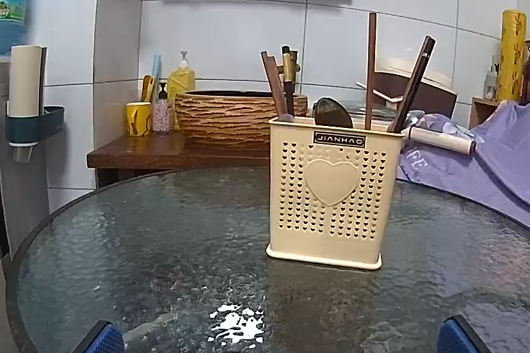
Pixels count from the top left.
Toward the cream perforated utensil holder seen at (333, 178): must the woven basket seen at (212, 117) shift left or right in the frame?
Right.
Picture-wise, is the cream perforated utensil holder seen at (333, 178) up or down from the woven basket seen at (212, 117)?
Down.
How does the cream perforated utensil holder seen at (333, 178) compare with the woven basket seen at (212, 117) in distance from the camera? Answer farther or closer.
Closer.
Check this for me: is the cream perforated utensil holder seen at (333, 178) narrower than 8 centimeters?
No.
